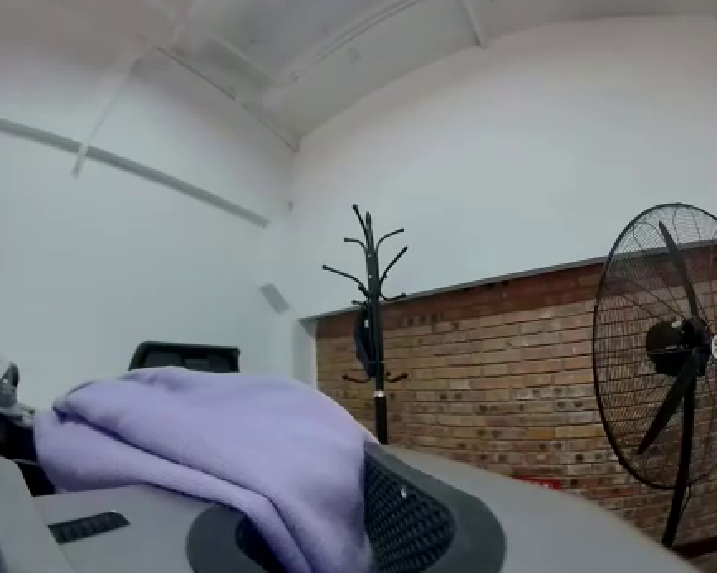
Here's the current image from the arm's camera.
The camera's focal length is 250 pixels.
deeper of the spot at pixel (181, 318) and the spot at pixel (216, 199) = the spot at pixel (216, 199)
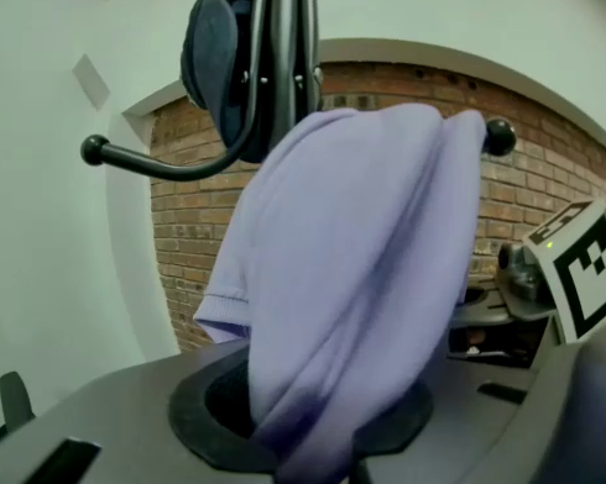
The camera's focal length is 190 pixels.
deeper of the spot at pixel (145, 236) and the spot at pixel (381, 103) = the spot at pixel (145, 236)
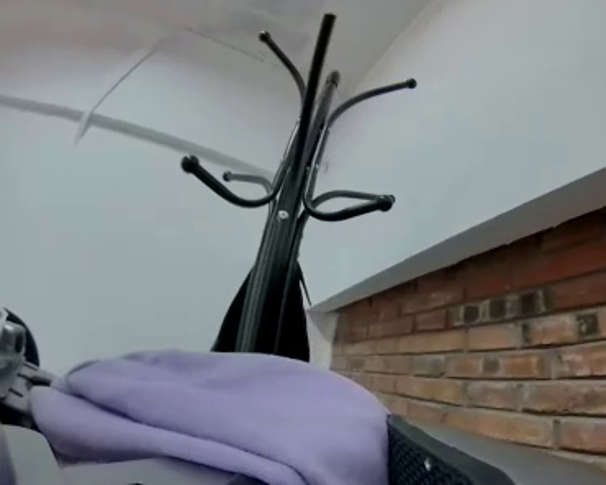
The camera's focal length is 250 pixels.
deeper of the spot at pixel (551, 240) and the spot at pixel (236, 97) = the spot at pixel (236, 97)
